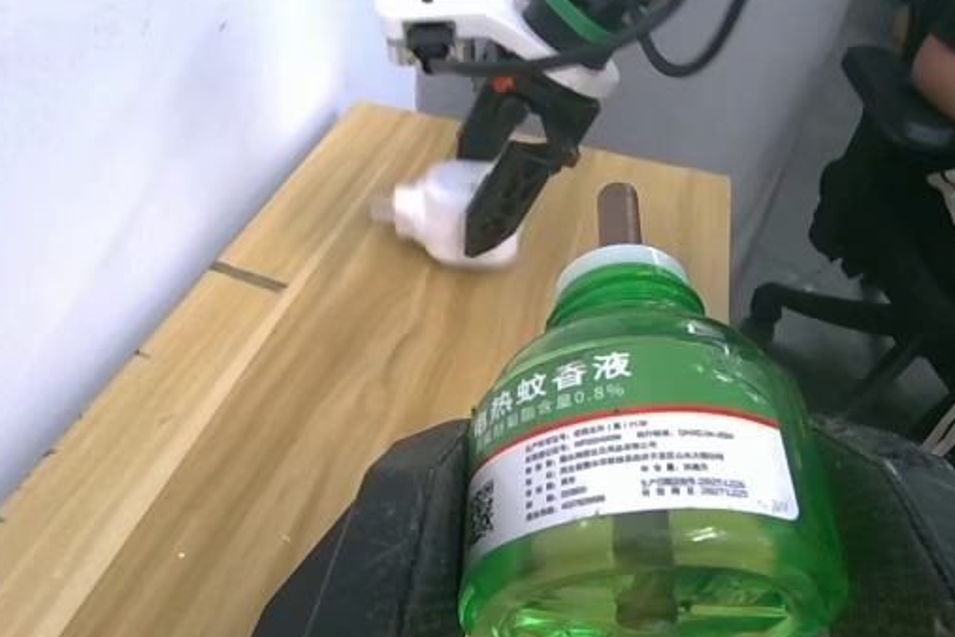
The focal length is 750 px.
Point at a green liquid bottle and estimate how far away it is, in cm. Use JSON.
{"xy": [654, 534], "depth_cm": 6.6}
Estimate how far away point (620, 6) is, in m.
0.322
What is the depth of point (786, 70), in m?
0.884
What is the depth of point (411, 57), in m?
0.340
